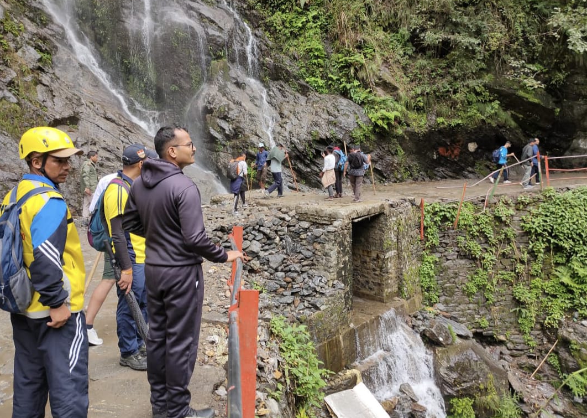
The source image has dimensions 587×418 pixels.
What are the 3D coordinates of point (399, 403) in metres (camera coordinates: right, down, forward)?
(2.09, 3.83, 7.15)

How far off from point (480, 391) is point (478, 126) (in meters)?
9.24

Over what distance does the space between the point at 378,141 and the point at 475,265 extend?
19.1 feet

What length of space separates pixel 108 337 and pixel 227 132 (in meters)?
10.5

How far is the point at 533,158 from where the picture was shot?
10031mm

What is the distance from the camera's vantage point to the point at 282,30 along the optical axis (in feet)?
50.7

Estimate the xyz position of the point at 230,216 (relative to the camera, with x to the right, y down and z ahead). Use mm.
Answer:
(-1507, 183, 8653)

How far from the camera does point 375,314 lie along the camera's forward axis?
7.97 m

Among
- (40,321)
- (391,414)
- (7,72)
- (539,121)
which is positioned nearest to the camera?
(40,321)

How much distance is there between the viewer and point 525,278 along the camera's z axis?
31.6 ft

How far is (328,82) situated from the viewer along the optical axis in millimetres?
14366

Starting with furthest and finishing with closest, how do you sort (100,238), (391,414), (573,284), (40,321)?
(573,284)
(391,414)
(100,238)
(40,321)

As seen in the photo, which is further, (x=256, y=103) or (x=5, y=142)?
(x=256, y=103)

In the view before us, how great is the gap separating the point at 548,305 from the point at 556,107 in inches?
297

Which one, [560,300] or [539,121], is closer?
[560,300]

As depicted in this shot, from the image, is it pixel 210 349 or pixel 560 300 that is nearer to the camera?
pixel 210 349

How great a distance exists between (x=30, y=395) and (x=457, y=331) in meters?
8.79

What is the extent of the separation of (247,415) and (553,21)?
566 inches

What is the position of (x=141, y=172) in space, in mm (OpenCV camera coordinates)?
(-1016, -245, 2434)

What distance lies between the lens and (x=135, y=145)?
3.51 m

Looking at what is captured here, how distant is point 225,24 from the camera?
15.6 m

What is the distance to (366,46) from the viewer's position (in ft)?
47.0

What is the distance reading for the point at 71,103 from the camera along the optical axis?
39.1 feet
